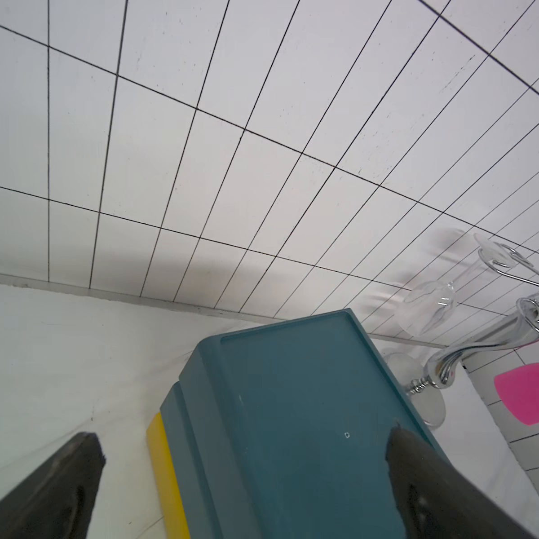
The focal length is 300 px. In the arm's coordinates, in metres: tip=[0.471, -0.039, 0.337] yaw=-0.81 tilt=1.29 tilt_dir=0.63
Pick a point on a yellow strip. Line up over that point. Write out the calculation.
Yellow strip: pixel (158, 444)
Spot straight below the gripper: below the picture
Error right in the picture ≈ 0.036 m
Error up in the picture ≈ 0.082 m
Picture right, in the arm's axes = (cos(yaw), sin(yaw)) = (cos(-0.81), sin(-0.81)) = (0.689, -0.724)
Picture up, in the arm's axes = (-sin(yaw), cos(yaw)) = (0.724, 0.689)
Move = error right · picture right + error up · picture up = 0.036 · (0.689, -0.724) + 0.082 · (0.724, 0.689) = (0.084, 0.030) m
Goal = tip + move = (0.471, -0.039) + (0.084, 0.030) = (0.555, -0.009) m
Length of the move = √(0.084² + 0.030²) = 0.089 m
Already lined up (within 0.02 m)? 0.089 ≥ 0.02, so no
